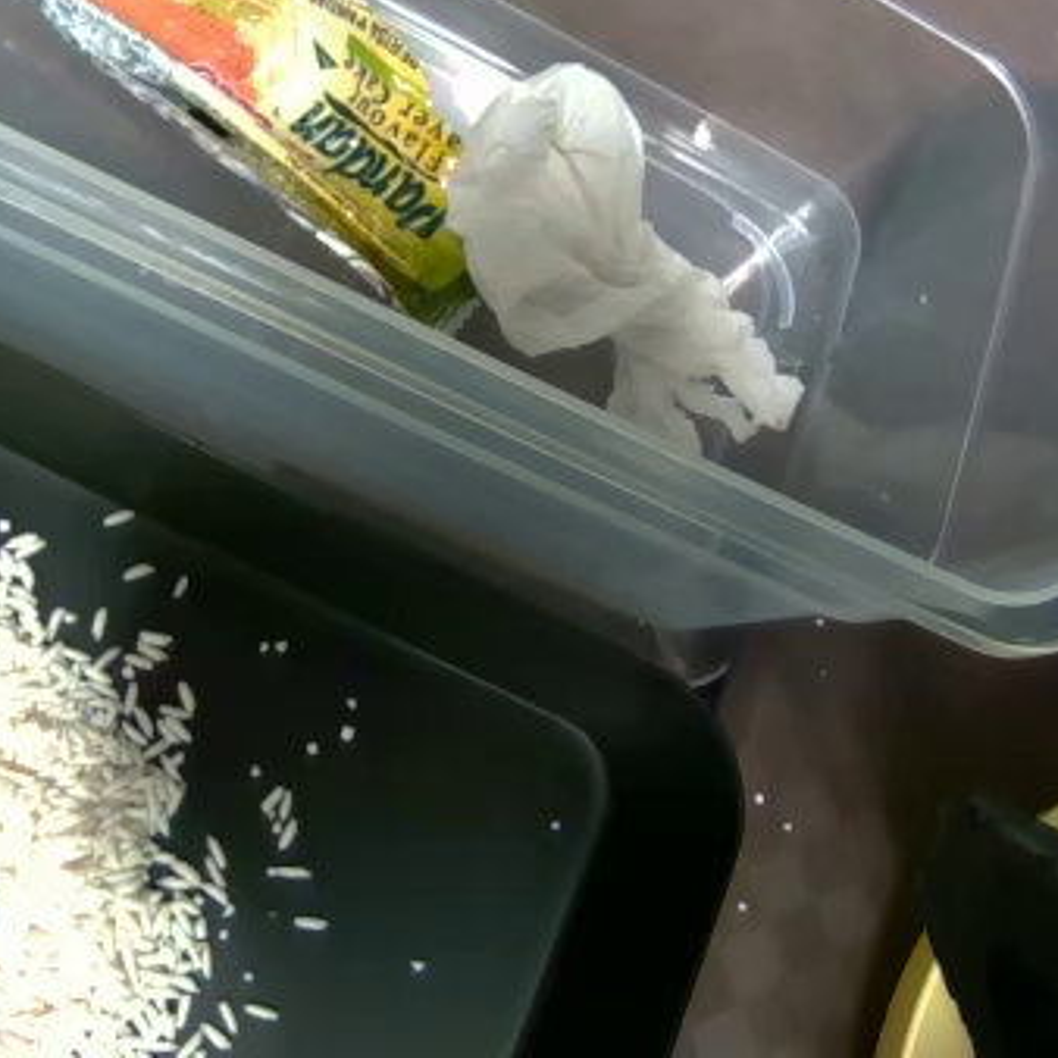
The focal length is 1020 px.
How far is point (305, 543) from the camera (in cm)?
20.6
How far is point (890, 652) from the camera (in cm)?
24.5
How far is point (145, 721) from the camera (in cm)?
20.2
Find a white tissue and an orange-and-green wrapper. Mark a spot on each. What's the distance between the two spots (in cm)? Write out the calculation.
White tissue: at (608, 245), depth ≈ 19.4 cm
Orange-and-green wrapper: at (280, 73), depth ≈ 22.5 cm
Gap in the image plane ≈ 8.2 cm
Depth gap = 22.5 − 19.4 = 3.1 cm
Distance = √(gap in the image plane² + depth gap²) = √(8.2² + 3.1²) = 8.8 cm
